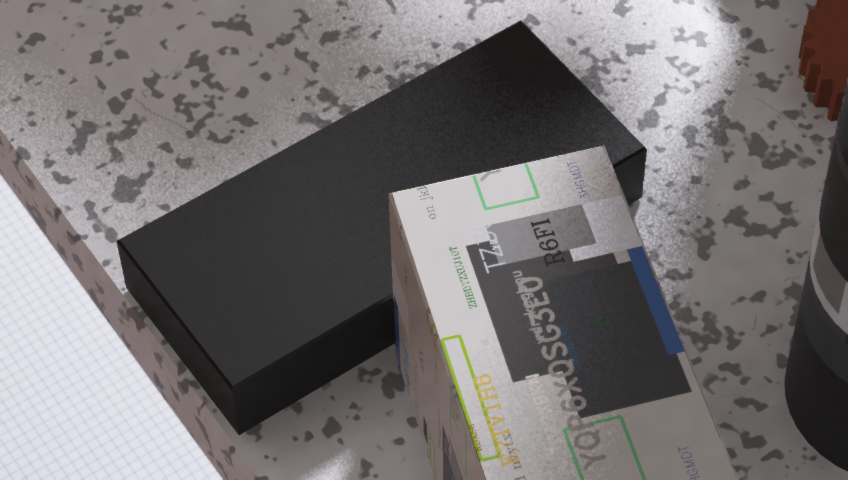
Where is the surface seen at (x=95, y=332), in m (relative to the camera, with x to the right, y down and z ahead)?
(-0.248, 0.070, 1.719)

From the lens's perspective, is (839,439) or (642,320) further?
(839,439)

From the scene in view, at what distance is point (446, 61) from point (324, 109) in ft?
0.150

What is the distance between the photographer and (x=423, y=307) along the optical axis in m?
0.576

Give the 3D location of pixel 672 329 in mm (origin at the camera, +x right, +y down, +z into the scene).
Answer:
(62, 22, 566)

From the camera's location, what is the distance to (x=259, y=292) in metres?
0.638

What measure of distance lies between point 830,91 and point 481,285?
0.177 m

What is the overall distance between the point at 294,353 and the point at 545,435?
10.3 centimetres

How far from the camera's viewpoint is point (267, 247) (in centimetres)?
64.7

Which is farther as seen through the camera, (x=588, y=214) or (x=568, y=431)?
(x=588, y=214)

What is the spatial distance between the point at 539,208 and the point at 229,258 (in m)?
0.103

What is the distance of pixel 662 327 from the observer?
566 mm

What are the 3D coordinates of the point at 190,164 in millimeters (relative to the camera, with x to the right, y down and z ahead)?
(-71, -23, 697)

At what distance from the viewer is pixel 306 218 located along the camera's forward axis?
653 mm

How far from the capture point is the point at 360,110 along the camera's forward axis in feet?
2.219

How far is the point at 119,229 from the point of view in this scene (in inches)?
26.88

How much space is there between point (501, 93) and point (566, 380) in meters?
0.145

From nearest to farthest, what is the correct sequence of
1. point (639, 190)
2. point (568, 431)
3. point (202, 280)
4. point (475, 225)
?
point (568, 431) → point (475, 225) → point (202, 280) → point (639, 190)

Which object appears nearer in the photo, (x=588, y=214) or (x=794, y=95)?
(x=588, y=214)

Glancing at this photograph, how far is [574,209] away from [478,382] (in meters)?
0.058

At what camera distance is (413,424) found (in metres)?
0.641

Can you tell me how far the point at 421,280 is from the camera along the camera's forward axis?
575mm

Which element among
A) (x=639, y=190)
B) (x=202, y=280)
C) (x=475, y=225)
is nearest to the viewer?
(x=475, y=225)
